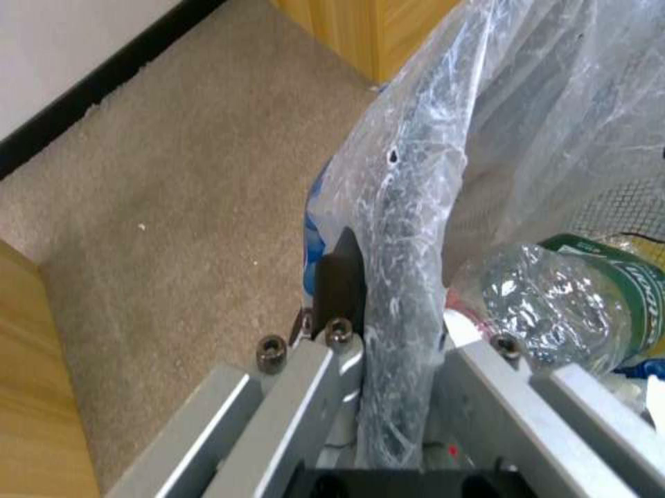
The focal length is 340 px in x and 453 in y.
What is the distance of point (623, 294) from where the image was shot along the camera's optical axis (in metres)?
0.149

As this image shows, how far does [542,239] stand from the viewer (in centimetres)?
19.8

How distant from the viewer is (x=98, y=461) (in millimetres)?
449

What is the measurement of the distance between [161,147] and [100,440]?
1.373 feet

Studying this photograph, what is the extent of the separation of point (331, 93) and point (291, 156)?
0.139 m

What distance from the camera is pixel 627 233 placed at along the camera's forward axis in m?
0.183

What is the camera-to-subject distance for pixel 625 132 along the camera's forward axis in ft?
0.539

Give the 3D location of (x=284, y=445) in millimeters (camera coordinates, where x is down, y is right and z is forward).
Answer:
(29, -9, 66)

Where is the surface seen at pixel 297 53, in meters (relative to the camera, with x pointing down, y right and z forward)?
(-0.322, -0.074, 0.734)

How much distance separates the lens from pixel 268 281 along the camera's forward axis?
0.520 meters

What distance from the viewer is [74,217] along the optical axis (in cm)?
64.1

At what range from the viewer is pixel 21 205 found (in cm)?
67.4

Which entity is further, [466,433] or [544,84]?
[544,84]

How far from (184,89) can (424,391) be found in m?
0.798

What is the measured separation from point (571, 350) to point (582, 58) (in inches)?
3.63

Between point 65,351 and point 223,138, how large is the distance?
1.241 feet

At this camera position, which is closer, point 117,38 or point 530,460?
point 530,460

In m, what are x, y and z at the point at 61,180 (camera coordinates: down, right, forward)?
(-0.107, -0.555, 0.686)

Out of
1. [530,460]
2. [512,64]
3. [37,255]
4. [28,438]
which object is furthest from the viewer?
[37,255]

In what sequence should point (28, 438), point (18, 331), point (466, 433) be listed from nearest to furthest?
point (466, 433) < point (28, 438) < point (18, 331)

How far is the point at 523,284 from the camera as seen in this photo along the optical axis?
14.9 cm

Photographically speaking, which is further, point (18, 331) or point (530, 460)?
point (18, 331)
